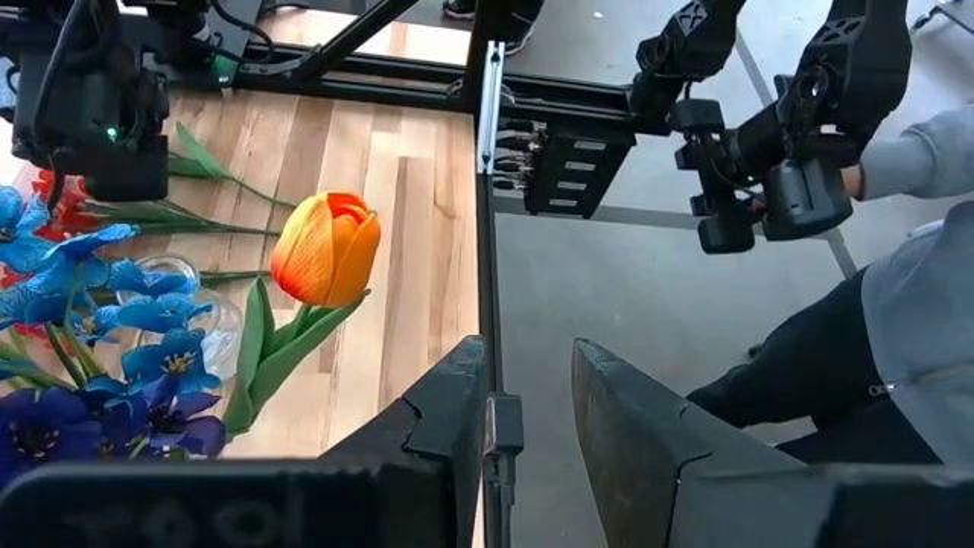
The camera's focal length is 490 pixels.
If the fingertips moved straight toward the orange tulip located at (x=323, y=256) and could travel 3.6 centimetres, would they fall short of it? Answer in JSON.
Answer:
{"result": true}
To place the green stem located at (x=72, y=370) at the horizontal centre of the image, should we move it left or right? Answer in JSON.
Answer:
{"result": "right"}
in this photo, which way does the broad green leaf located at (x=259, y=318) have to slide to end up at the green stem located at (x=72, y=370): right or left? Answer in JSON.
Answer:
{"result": "left"}
